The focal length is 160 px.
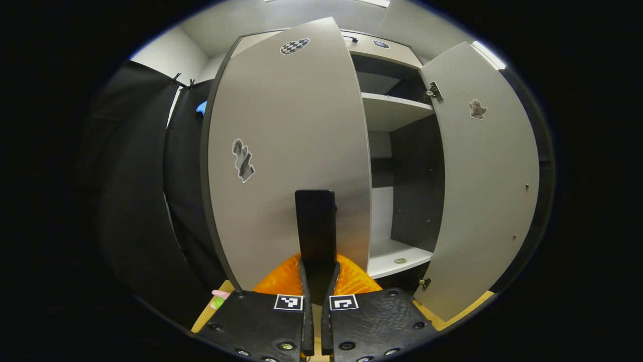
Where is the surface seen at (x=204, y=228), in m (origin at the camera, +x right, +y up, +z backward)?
(-0.486, -0.211, -0.523)

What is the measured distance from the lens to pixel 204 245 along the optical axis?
0.516 metres

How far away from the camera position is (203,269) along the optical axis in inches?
19.68

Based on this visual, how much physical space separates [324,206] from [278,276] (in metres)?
0.066

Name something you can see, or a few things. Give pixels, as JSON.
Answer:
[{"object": "dark figure sticker", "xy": [243, 161]}, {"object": "slim dark handle", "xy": [315, 226]}]

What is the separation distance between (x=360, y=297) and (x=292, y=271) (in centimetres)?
5.6

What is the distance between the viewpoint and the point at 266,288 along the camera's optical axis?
7.7 centimetres

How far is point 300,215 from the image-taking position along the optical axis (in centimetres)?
11.4

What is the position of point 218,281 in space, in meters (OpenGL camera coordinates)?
(-0.486, -0.532, -0.513)

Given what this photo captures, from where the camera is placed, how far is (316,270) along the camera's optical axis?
10.8cm

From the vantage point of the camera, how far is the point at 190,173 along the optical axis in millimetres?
508

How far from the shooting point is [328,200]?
110 millimetres

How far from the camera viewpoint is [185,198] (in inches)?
19.57
